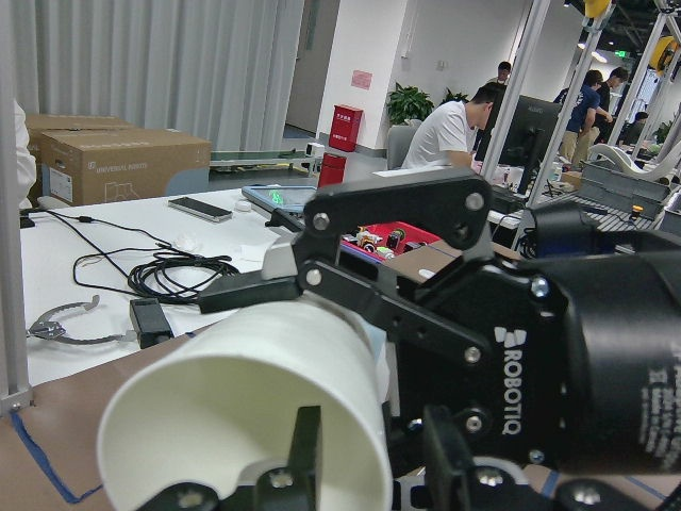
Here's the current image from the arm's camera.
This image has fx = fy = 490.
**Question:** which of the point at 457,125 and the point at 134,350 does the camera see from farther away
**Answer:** the point at 457,125

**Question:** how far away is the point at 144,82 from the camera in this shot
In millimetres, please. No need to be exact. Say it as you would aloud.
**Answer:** three thousand five hundred sixty-eight millimetres

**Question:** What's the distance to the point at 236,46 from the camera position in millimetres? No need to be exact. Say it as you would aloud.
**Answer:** four thousand thirteen millimetres

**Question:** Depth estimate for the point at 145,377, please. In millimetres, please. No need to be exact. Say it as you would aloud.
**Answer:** one hundred fifty-three millimetres

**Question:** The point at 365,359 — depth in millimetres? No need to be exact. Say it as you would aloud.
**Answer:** one hundred sixty-five millimetres

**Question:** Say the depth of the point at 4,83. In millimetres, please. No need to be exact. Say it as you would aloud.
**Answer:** three hundred eighty-six millimetres

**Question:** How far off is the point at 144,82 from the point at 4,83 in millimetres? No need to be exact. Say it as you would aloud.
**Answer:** three thousand five hundred seventy-four millimetres

